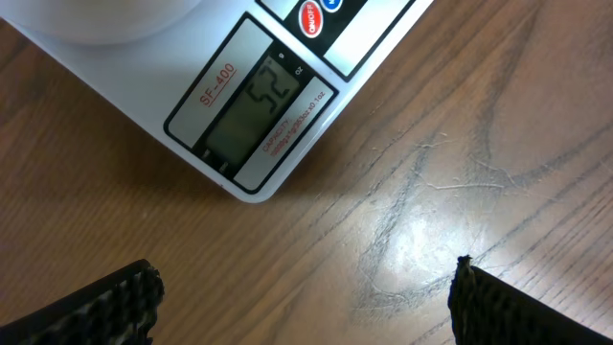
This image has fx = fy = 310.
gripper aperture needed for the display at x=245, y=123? Maybe 2.1 cm.
